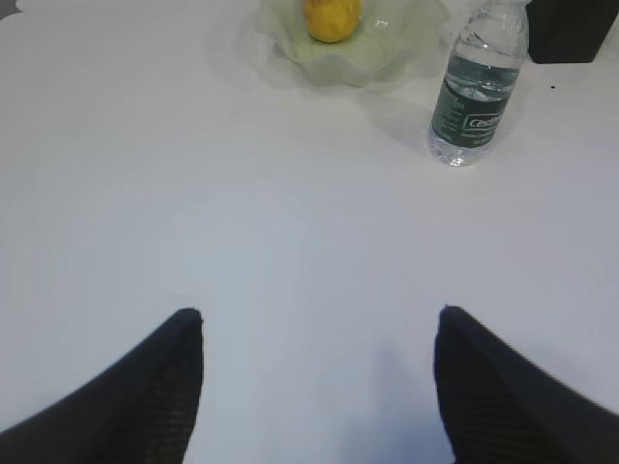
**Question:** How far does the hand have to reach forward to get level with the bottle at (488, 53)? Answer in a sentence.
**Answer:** The approach-axis offset between the TCP and the bottle at (488, 53) is 29.8cm.

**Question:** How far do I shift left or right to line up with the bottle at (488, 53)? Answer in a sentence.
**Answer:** In the left-right direction, the bottle at (488, 53) is displaced from the claw by 13.7cm to the right.

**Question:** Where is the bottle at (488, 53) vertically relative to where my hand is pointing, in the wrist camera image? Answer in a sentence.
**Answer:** From the hand camera's perspective, the bottle at (488, 53) is offset from the gripper centerline by 5.7cm up.

